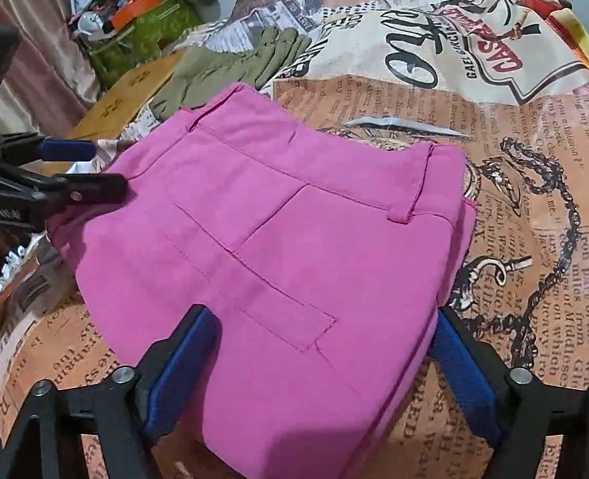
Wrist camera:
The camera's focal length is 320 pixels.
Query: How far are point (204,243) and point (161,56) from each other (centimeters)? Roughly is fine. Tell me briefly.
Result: That's roughly 113 cm.
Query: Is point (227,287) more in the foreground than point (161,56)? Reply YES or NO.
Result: YES.
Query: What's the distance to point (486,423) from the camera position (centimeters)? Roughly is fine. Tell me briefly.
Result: Looks like 6 cm.
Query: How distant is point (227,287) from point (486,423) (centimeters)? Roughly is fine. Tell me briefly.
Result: roughly 11 cm
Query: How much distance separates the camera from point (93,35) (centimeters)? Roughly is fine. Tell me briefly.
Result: It's roughly 122 cm from the lens.
